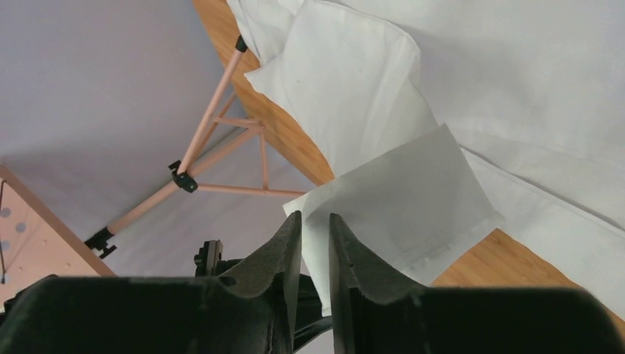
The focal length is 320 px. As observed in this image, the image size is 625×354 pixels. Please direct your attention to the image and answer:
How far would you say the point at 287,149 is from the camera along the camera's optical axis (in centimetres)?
78.3

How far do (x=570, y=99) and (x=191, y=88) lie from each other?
739 mm

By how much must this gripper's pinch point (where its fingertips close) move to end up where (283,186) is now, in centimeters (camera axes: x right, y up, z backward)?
(-9.1, -0.1, -69.4)

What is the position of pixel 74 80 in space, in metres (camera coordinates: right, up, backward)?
(-0.445, 0.181, -0.573)

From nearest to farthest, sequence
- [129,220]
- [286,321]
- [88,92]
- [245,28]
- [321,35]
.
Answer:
[286,321] → [321,35] → [245,28] → [88,92] → [129,220]

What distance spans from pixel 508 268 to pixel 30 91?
2.568 feet

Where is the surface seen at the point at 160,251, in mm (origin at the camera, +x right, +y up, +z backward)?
(-396, -178, -792)

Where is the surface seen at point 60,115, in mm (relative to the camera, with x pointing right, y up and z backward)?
(-483, 121, -590)

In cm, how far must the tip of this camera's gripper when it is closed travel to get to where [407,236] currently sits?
4.4

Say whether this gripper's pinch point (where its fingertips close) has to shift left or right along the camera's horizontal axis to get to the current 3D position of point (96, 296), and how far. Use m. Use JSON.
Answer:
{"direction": "left", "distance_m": 0.022}

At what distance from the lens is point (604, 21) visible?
152 millimetres

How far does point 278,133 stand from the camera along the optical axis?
0.74 m

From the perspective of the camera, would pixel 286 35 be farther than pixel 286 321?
Yes

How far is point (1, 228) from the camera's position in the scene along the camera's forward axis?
0.58m

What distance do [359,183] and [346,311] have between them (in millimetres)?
90

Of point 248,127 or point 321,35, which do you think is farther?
point 248,127

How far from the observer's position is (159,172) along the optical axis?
82.9cm

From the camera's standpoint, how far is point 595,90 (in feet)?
0.57

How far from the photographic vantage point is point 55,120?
591 millimetres

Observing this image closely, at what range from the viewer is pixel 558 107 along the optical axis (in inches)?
7.71

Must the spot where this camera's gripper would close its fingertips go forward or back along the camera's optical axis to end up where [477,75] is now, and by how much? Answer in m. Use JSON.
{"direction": "forward", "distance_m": 0.072}

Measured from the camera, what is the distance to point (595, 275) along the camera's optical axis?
0.25m

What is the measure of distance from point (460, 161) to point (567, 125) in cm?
9.7

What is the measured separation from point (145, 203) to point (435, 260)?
0.68 meters

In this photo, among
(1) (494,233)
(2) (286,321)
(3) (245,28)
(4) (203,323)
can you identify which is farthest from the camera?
(3) (245,28)

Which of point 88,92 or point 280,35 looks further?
point 88,92

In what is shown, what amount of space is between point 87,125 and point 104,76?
0.11 meters
